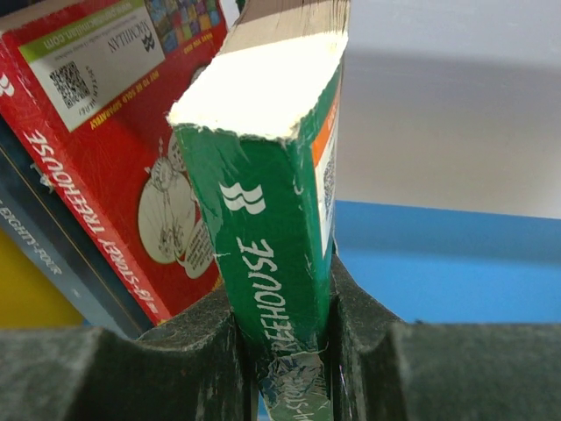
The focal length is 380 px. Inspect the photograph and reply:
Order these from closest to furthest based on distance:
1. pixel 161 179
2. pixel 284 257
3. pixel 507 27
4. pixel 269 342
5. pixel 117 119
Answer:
pixel 284 257
pixel 269 342
pixel 117 119
pixel 161 179
pixel 507 27

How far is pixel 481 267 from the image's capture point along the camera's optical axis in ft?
1.01

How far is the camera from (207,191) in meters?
0.07

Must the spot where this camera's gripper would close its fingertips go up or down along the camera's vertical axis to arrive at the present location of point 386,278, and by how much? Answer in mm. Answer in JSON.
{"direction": "down", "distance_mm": 35}

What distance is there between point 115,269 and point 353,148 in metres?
0.32

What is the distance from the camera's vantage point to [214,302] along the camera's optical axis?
0.317 feet

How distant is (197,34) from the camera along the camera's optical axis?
200 mm

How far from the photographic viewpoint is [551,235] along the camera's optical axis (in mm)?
341

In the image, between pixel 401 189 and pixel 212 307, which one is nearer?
pixel 212 307

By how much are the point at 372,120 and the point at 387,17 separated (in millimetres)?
106

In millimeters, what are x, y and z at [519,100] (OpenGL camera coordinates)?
(252, 116, -380)

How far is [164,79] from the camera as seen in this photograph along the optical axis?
0.586ft

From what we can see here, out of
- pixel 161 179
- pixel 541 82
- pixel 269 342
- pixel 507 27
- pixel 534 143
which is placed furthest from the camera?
pixel 534 143

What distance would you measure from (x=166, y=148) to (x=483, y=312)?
25.2 cm

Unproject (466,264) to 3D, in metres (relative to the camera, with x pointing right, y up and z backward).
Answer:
(0.160, -0.046, -0.312)

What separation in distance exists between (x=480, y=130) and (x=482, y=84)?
0.179ft

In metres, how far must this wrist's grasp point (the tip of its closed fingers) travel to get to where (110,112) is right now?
0.09

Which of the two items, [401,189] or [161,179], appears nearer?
[161,179]

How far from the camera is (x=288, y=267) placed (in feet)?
0.24

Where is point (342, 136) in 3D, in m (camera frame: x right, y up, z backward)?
(0.071, 0.085, -0.432)

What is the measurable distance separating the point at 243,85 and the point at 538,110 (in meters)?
0.44

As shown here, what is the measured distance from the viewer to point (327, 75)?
0.06m

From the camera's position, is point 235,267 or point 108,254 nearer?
point 235,267

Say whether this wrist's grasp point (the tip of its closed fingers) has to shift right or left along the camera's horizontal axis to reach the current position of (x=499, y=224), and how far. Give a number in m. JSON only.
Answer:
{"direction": "right", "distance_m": 0.206}

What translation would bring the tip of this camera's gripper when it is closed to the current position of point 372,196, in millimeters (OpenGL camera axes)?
(113, 38, -329)

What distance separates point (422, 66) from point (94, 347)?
400mm

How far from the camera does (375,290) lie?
0.29 m
